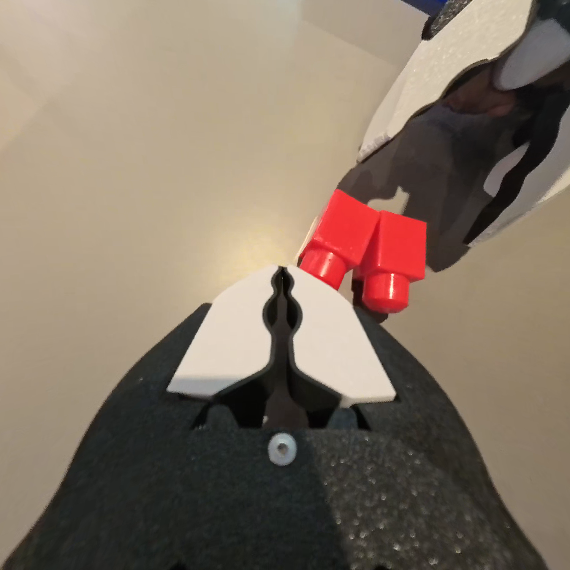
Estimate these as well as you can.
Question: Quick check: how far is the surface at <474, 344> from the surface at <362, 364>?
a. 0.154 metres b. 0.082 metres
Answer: a.

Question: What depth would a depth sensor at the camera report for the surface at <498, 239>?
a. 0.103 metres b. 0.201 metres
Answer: b.

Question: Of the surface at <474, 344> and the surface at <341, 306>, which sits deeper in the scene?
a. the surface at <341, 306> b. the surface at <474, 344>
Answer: b.

